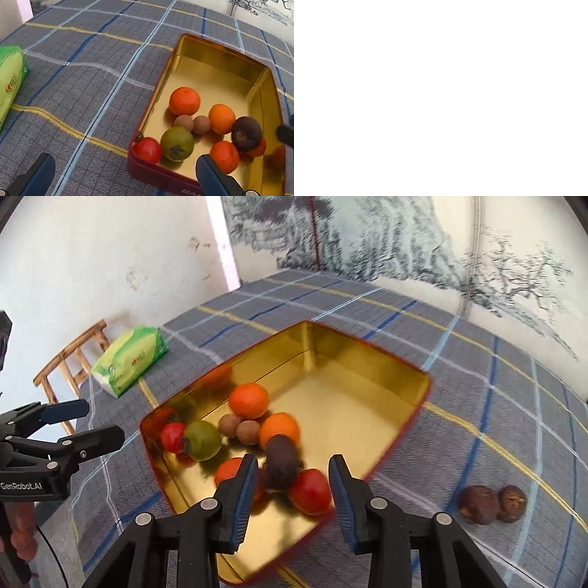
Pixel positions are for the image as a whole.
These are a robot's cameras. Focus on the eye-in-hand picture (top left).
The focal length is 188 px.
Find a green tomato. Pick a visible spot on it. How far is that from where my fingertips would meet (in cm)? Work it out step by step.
Where the fingertips would meet: pixel (124, 150), depth ~ 13.1 cm
Green tomato: pixel (177, 143), depth ~ 18.0 cm
Forward = object depth - fingertip depth = 18.0 - 13.1 = 4.9 cm
Right of the fingertips ~ 5.4 cm
Down from the fingertips ~ 0.7 cm
Straight-line distance = sqrt(forward**2 + right**2 + down**2) = sqrt(4.9**2 + 5.4**2 + 0.7**2) = 7.3 cm
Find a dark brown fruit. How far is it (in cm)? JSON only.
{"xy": [246, 134], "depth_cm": 17.4}
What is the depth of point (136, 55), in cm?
30.9
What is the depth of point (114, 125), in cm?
23.0
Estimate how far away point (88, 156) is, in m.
0.200
